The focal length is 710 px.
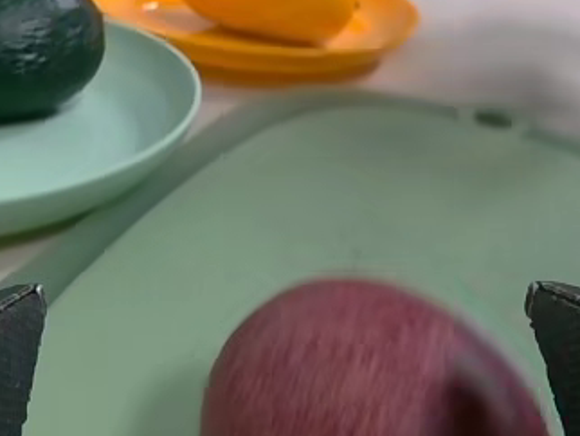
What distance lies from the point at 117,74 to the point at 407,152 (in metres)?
0.13

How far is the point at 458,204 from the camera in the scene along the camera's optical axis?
268 millimetres

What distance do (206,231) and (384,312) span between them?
0.387 ft

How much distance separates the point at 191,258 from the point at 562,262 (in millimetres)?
124

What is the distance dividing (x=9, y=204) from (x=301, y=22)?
202mm

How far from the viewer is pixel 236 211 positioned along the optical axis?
9.42 inches

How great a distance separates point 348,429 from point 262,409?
0.01m

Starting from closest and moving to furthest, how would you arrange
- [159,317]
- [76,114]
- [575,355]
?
[575,355] → [159,317] → [76,114]

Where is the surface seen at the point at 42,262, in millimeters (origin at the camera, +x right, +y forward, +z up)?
(-72, 202, -13)

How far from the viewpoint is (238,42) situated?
0.38 metres

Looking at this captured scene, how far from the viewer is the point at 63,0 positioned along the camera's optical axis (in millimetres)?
264

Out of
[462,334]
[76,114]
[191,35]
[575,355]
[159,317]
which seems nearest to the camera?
[575,355]

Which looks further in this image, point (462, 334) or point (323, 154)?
point (323, 154)

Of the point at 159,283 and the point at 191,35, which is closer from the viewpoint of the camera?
the point at 159,283

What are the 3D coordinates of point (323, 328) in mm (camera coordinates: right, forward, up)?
(5, 114, -18)

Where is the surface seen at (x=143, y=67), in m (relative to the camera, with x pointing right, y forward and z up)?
(-0.066, 0.317, 0.067)

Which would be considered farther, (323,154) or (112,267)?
(323,154)

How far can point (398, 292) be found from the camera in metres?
0.12

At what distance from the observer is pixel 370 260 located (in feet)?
0.74

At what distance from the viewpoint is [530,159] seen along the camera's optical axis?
31.0cm

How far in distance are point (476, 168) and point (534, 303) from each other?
0.19m

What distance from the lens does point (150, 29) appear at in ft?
1.18

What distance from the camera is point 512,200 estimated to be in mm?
276
